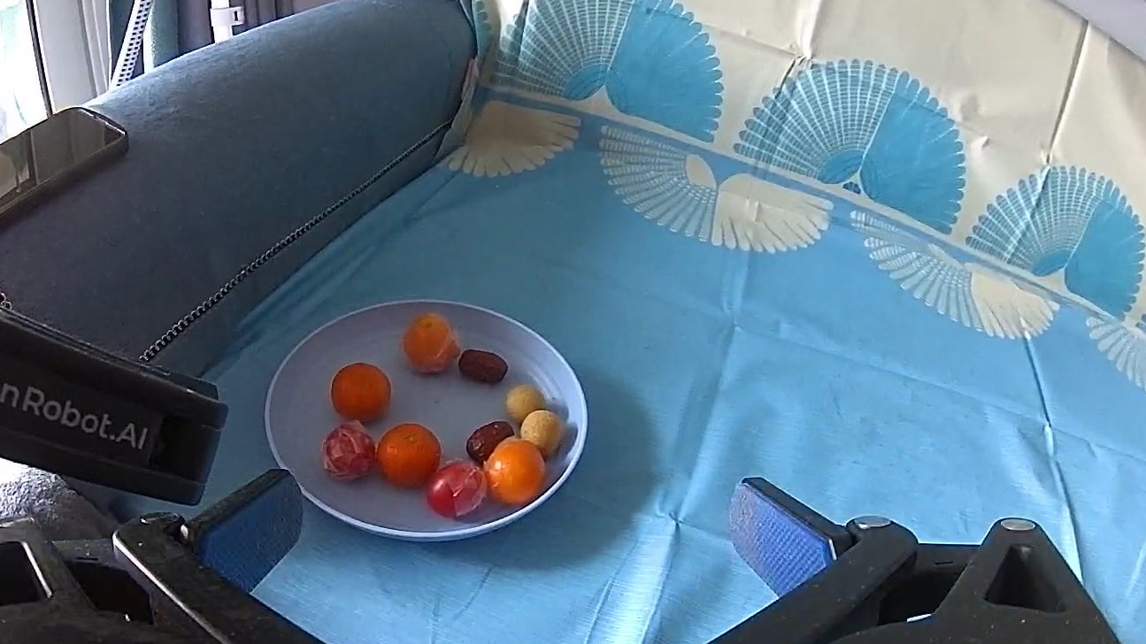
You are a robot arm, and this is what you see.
To pick up the orange fruit seen at <407, 451>, how wide is it across? (in meters) 0.037 metres
How far away does the pale blue plate seen at <451, 403> sit from the point where this was shot? (in meters) 0.427 metres
From the camera, how far is the orange fruit seen at <407, 451>? (in meters) 0.365 metres
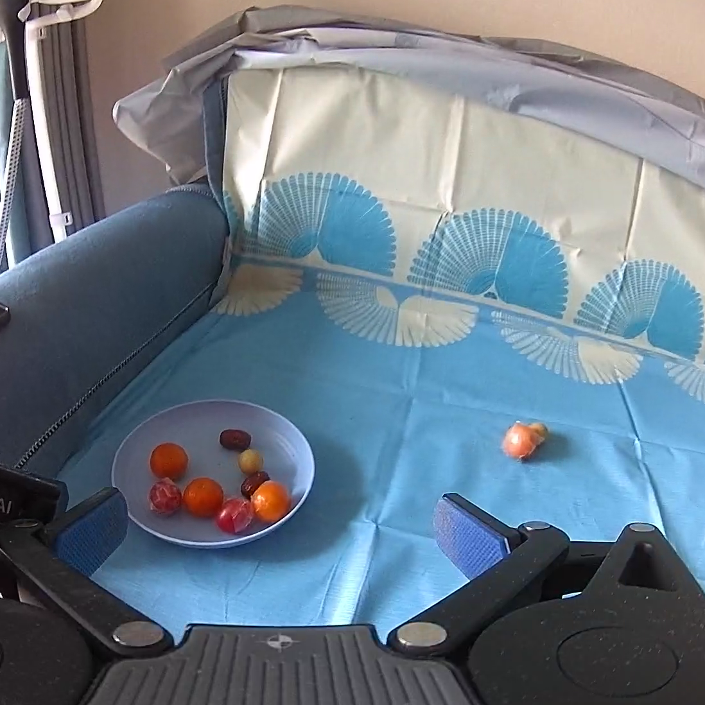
To pick up the pale blue plate seen at <194, 426>, how wide is it across? (in meters) 0.195 metres
How far away does the pale blue plate seen at <194, 426> sit from the point where this was shot? (in meters) 0.518 metres
From the camera, how far is the orange fruit seen at <201, 497>? (in meters) 0.419 metres
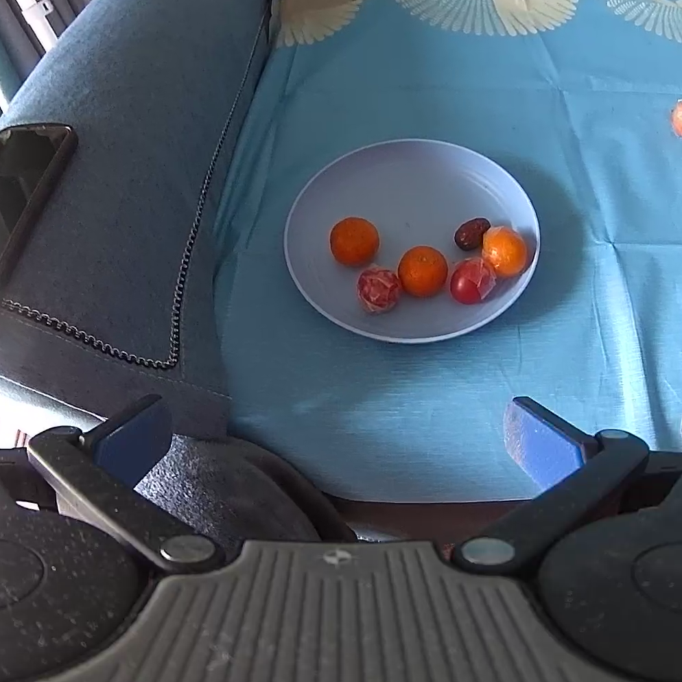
To pick up the yellow-orange round fruit seen at <422, 269>, how wide is it across? (in meters) 0.036 metres
How far away does the yellow-orange round fruit seen at <422, 269> sit from the point where this was shot? (in meters) 0.361 metres
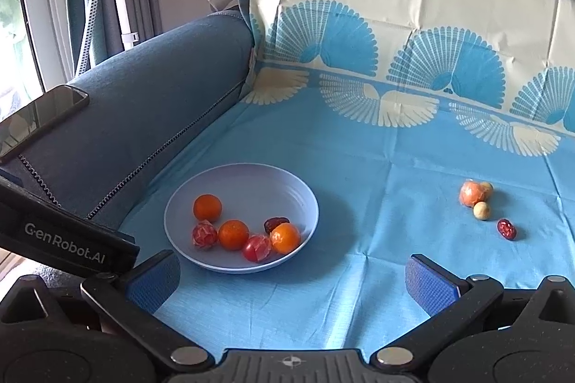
How far away does the dark phone seen at <38, 116> sit from the point where this was shot? (in meters) 0.354 metres
